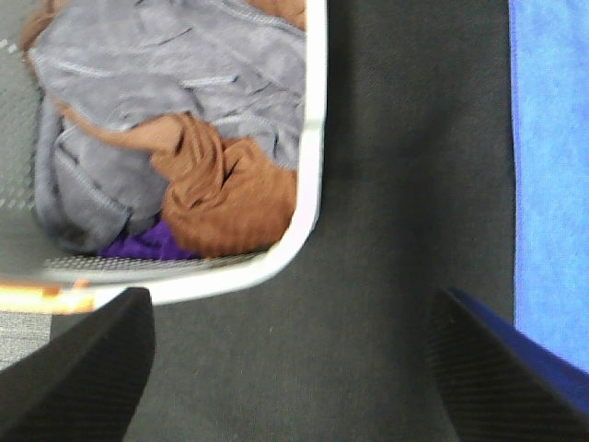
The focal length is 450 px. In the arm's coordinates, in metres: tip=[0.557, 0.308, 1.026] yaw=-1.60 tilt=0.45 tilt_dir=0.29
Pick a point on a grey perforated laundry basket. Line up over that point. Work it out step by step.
Grey perforated laundry basket: pixel (40, 273)
Spot straight below the gripper: (332, 257)
Error right in the image ≈ -0.184 m
Error up in the image ≈ -0.007 m
Image right, in the arm's axes = (cos(yaw), sin(yaw)) = (cos(-1.60), sin(-1.60)) = (-0.029, -1.000)
Image up, in the arm's axes = (-sin(yaw), cos(yaw)) = (1.000, -0.029)
Move = error right * image right + error up * image up = -0.184 * (-0.029, -1.000) + (-0.007) * (1.000, -0.029) = (-0.002, 0.184) m
Target = tip + move = (0.557, 0.308) + (-0.002, 0.184) = (0.555, 0.492) m
Distance to move = sqrt((-0.002)^2 + 0.184^2) = 0.184 m
Already lined up (within 0.02 m)? 0.184 >= 0.02, so no
